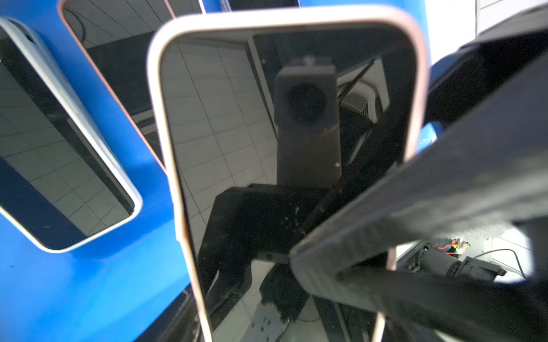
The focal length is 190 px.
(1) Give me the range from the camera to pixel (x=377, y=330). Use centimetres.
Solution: 6.1 cm
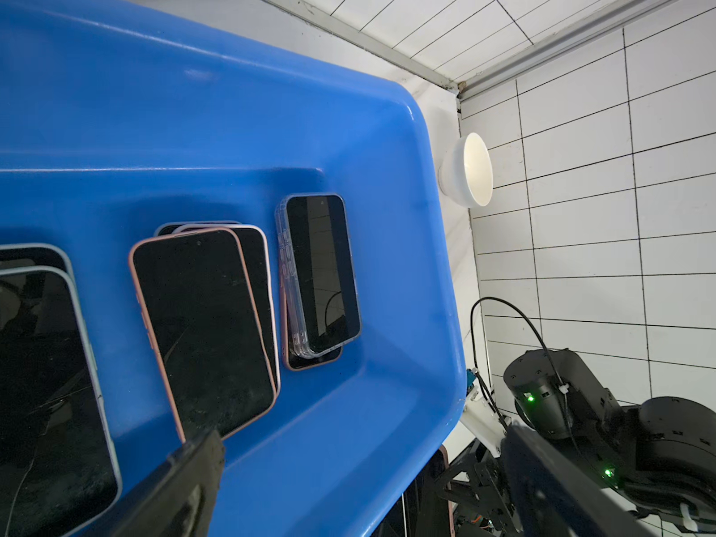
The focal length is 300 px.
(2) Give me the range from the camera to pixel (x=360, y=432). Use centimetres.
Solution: 29.7 cm
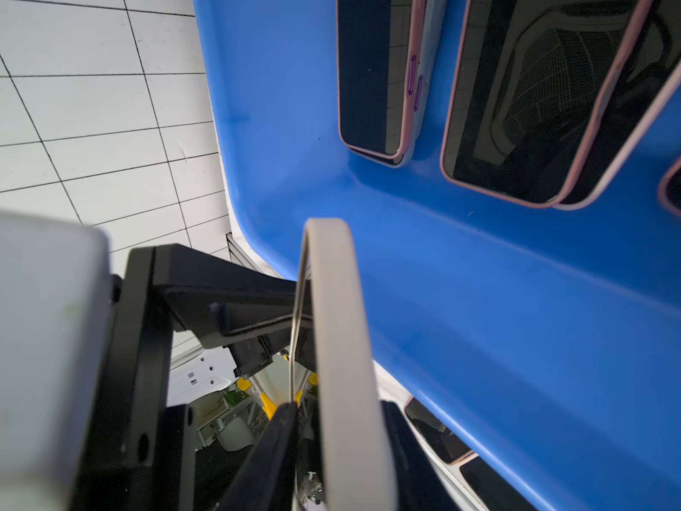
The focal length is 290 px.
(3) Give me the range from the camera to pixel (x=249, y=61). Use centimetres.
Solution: 21.2 cm
